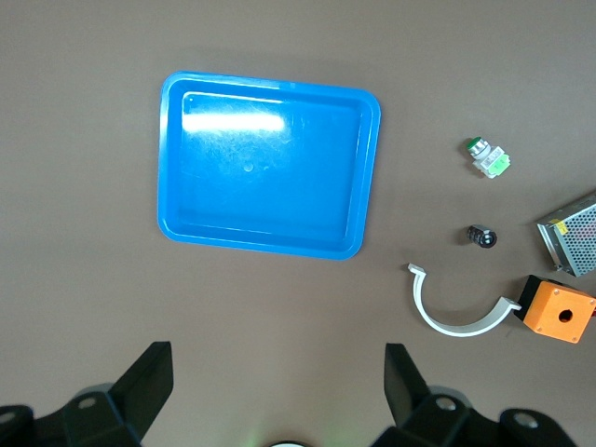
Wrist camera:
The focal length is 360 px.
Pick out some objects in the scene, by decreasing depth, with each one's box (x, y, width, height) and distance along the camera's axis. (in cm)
1. white curved plastic part: [408, 264, 114, 73]; 60.3 cm
2. blue plastic tray: [157, 72, 224, 188]; 58.5 cm
3. orange and black box: [514, 275, 82, 69]; 55.4 cm
4. small black cylinder: [467, 224, 30, 25]; 55.4 cm
5. metal power supply: [536, 194, 60, 83]; 55.1 cm
6. green and white connector: [467, 137, 43, 42]; 54.1 cm

